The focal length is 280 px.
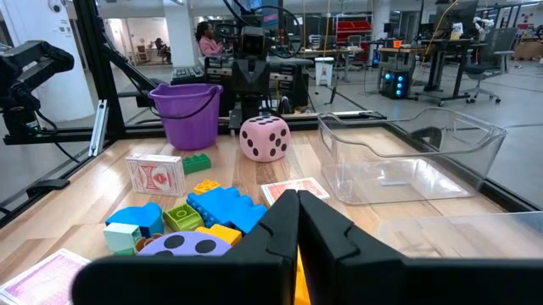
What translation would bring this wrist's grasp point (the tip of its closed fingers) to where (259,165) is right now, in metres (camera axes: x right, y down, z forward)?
(-0.038, 0.005, 0.455)

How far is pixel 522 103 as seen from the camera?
417.7cm

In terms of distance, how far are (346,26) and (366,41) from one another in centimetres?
46.2

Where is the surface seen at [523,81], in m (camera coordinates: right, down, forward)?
(4.288, -1.241, 4.701)

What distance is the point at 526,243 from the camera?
13.17 inches

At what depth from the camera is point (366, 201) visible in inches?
16.59

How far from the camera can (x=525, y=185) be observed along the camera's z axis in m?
2.131

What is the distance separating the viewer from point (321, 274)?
7.2 cm

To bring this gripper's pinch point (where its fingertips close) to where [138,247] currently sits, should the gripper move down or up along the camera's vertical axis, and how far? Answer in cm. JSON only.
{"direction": "down", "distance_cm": 8.0}

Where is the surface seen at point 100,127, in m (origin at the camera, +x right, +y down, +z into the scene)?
(-0.414, -0.064, 0.662)

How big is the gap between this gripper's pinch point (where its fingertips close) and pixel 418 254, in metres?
0.285

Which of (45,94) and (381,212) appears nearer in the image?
(381,212)

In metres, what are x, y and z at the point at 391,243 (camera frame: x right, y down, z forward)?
(0.147, 0.111, 0.341)

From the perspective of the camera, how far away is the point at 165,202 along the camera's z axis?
0.445m

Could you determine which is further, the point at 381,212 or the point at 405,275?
the point at 381,212

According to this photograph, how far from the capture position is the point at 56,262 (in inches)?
11.89

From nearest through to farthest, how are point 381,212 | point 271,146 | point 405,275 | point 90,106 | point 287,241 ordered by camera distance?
point 405,275, point 287,241, point 381,212, point 271,146, point 90,106

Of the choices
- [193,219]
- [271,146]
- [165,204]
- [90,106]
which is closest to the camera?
[193,219]

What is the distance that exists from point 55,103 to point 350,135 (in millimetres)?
4394

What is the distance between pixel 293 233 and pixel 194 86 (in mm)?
689

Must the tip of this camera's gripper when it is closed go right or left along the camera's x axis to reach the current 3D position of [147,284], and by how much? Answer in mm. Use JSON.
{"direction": "left", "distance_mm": 27}

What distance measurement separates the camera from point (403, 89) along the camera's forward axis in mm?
4791

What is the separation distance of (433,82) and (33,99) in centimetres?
538.2

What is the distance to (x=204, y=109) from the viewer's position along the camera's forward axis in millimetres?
591

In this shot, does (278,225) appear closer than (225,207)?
Yes

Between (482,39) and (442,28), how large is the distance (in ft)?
1.992

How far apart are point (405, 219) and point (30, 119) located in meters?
0.905
